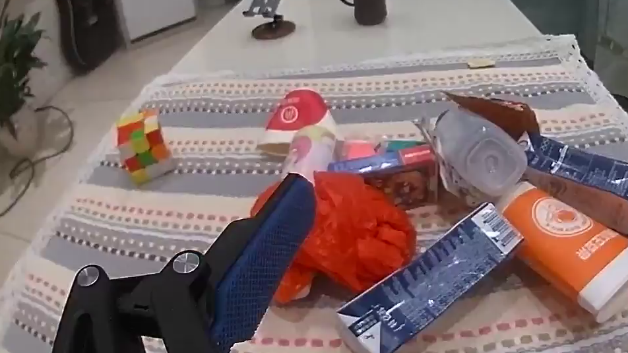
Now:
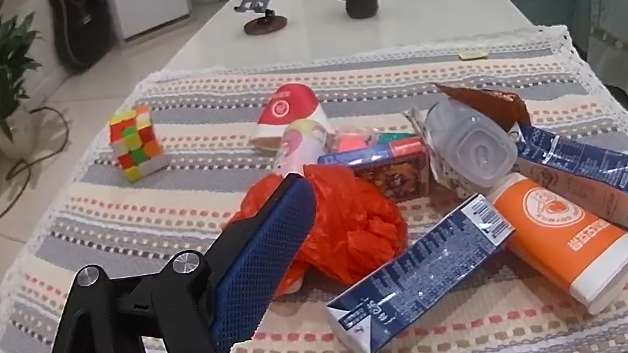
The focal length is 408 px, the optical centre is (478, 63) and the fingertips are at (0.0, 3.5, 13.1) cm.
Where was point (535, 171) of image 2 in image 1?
[543, 181]
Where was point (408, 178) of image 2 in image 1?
[417, 186]
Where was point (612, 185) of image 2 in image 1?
[620, 195]
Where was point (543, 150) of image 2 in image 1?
[551, 160]
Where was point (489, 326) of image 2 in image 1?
[496, 333]
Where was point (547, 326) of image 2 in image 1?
[554, 335]
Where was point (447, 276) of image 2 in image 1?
[457, 284]
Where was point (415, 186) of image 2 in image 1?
[424, 193]
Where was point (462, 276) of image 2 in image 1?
[471, 284]
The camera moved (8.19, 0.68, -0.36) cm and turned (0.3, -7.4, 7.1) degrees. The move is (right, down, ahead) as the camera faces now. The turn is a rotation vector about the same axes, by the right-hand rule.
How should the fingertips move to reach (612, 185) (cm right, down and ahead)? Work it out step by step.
In image 1: (620, 195)
Lens distortion: too large to triangulate
Depth ~ 29.6 cm
Right of the camera ~ 10.4 cm
Down from the camera ~ 9.5 cm
Offset = (right, down, depth) - fingertips = (10.4, 9.5, 29.6) - (0.0, 3.5, 13.1) = (10.4, 6.0, 16.5) cm
Between the fingers? no
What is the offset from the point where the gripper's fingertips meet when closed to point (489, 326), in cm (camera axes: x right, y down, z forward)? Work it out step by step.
In image 1: (496, 333)
Lens distortion: too large to triangulate
Depth ~ 23.3 cm
Right of the camera ~ 0.7 cm
Down from the camera ~ 17.7 cm
Offset = (right, down, depth) - fingertips = (0.7, 17.7, 23.3) - (0.0, 3.5, 13.1) = (0.7, 14.2, 10.2) cm
Between the fingers? no
